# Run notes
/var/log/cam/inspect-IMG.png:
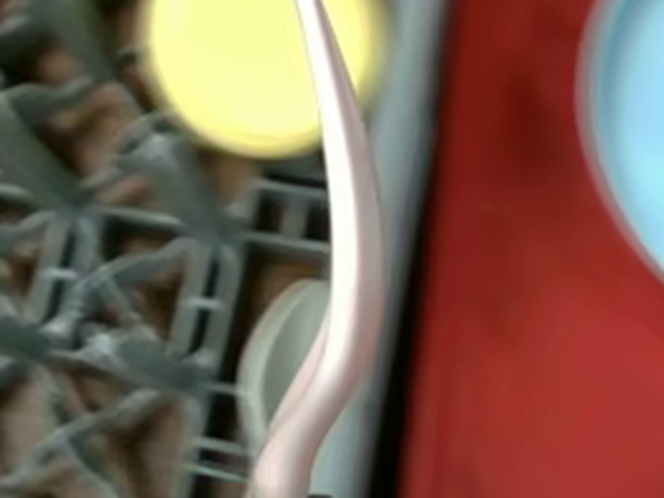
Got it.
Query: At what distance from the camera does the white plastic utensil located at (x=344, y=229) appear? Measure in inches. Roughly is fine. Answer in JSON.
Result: {"answer_in": 4}
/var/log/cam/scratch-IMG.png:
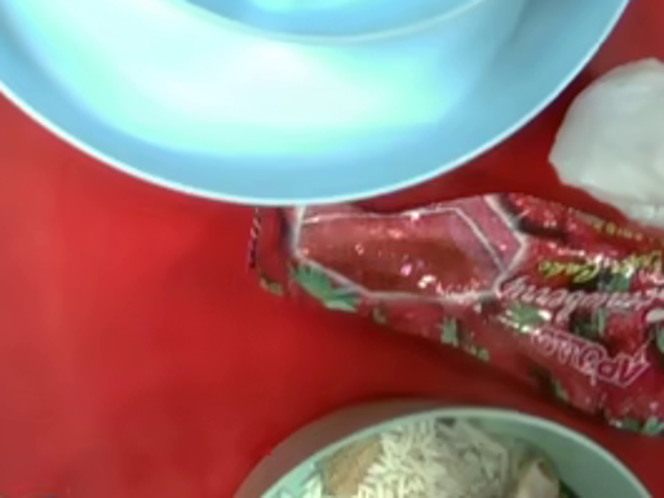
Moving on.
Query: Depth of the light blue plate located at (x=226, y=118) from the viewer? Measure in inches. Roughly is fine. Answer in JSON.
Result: {"answer_in": 8}
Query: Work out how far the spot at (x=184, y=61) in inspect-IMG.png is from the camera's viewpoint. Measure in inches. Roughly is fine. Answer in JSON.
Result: {"answer_in": 8}
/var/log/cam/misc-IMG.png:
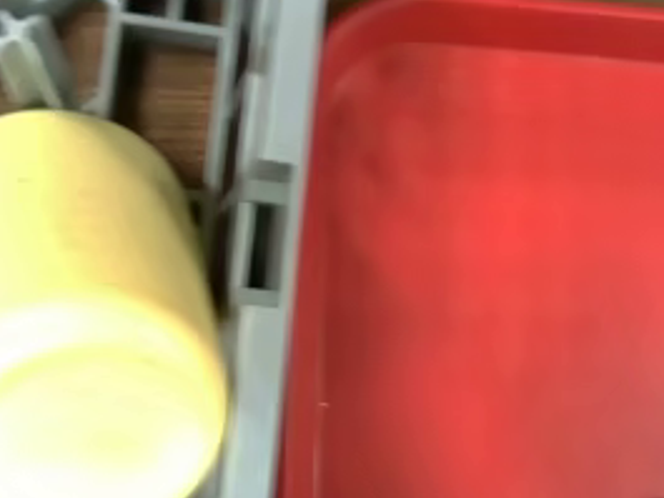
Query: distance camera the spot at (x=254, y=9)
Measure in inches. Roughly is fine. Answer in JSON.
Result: {"answer_in": 9}
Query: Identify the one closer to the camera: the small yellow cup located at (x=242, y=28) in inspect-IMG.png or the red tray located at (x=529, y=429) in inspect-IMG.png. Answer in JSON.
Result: {"answer": "small yellow cup"}
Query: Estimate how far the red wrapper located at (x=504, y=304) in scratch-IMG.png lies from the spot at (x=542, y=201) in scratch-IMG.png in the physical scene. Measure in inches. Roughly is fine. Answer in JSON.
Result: {"answer_in": 1}
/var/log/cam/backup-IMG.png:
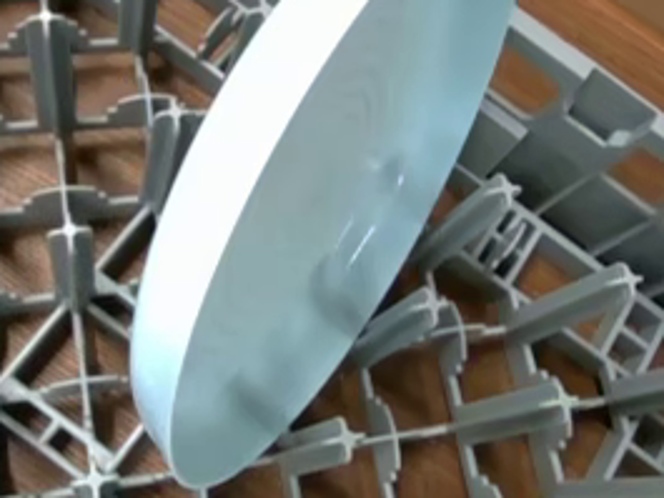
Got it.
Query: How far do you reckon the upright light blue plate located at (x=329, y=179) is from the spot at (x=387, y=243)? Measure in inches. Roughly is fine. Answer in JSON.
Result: {"answer_in": 2}
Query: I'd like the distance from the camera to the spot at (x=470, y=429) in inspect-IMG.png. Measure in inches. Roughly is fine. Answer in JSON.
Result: {"answer_in": 11}
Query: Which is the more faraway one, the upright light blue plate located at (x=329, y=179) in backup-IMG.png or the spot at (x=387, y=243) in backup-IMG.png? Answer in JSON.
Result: {"answer": "spot at (x=387, y=243) in backup-IMG.png"}
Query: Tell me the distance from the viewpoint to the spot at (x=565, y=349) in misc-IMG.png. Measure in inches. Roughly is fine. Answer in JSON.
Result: {"answer_in": 11}
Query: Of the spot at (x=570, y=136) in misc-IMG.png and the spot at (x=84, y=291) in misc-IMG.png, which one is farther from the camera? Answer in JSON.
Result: {"answer": "spot at (x=570, y=136) in misc-IMG.png"}
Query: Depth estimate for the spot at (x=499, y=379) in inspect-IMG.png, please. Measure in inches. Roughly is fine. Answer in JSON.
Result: {"answer_in": 11}
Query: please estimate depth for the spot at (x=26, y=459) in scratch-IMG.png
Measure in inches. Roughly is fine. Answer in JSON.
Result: {"answer_in": 8}
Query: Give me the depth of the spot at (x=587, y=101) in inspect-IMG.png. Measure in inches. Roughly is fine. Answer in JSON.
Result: {"answer_in": 11}
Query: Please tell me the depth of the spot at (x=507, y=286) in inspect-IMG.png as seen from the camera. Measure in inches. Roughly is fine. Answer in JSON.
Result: {"answer_in": 11}
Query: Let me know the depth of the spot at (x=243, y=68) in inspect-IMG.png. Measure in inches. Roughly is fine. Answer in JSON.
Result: {"answer_in": 8}
